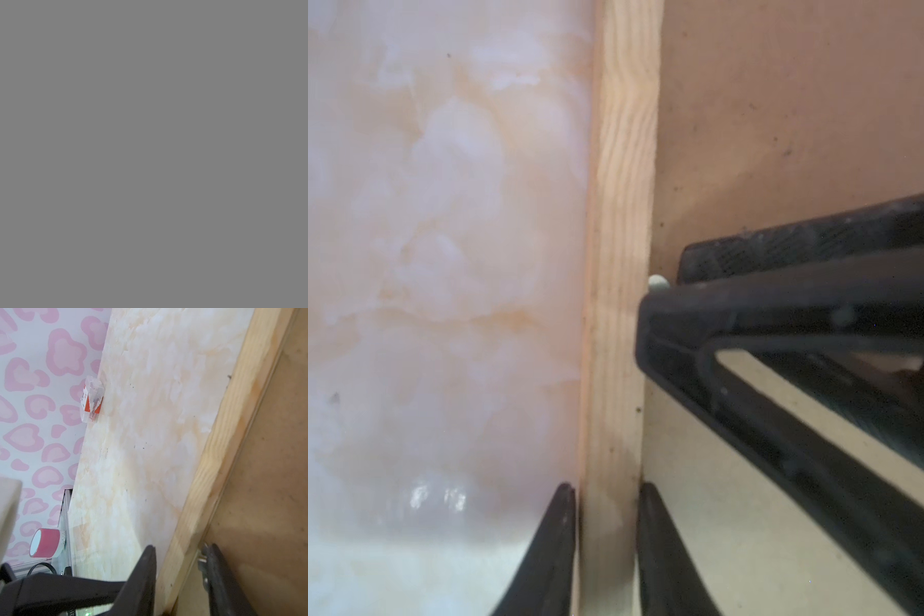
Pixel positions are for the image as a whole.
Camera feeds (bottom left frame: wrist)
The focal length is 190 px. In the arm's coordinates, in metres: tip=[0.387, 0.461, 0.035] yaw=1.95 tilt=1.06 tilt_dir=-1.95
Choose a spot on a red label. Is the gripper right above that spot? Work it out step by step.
Red label: pixel (87, 407)
Where the gripper would land: (193, 551)
Error right in the picture ≈ -0.266 m
Error up in the picture ≈ 0.159 m
Picture right, in the arm's axes = (cos(yaw), sin(yaw)) = (cos(1.95), sin(1.95)) = (-0.370, 0.929)
Picture up, in the arm's axes = (-sin(yaw), cos(yaw)) = (-0.929, -0.370)
Move = error right × picture right + error up × picture up = -0.266 × (-0.370, 0.929) + 0.159 × (-0.929, -0.370) = (-0.049, -0.306) m
New position = tip + move = (0.387, 0.461) + (-0.049, -0.306) = (0.338, 0.155) m
Length of the move = √((-0.049)² + (-0.306)²) = 0.310 m
Lined up (within 0.02 m)? 0.310 ≥ 0.02, so no
